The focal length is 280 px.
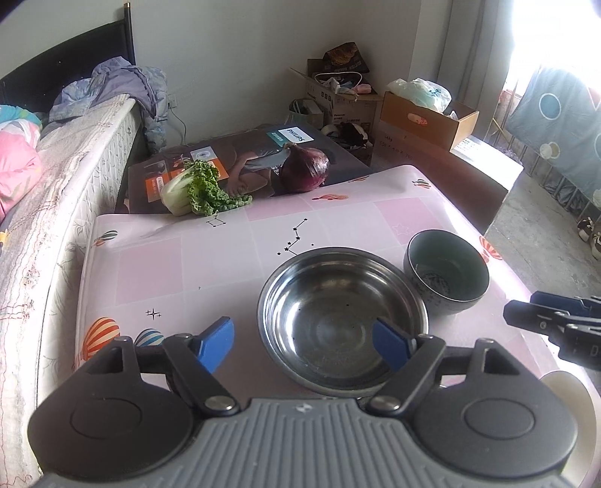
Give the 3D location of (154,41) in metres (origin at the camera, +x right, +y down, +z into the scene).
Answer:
(-0.815, -1.180, 1.035)

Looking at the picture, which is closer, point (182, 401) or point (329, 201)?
point (182, 401)

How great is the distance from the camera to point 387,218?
431mm

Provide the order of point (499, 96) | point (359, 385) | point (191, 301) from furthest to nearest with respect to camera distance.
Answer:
point (499, 96)
point (191, 301)
point (359, 385)

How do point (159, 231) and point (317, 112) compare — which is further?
point (317, 112)

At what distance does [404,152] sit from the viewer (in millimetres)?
960

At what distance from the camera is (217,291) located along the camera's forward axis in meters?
0.329

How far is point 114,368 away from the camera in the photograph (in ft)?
0.239

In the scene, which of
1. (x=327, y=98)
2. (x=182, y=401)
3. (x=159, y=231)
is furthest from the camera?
(x=327, y=98)

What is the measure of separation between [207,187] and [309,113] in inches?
48.46

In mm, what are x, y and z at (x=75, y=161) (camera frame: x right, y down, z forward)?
(-542, -226, 473)

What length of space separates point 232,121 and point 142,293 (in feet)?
5.153

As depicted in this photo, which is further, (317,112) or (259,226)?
(317,112)

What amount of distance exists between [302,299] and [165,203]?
12.85 inches

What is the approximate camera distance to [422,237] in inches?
12.96

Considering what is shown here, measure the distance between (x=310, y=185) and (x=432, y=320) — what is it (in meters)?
0.325

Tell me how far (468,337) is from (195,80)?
1726mm

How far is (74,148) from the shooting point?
1.727 ft

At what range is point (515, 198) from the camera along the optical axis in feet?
4.730

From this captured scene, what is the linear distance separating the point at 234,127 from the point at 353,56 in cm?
86.2

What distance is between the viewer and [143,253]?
362 millimetres

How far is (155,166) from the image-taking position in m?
0.614

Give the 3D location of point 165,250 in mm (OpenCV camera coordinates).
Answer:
(-197, -9, 368)
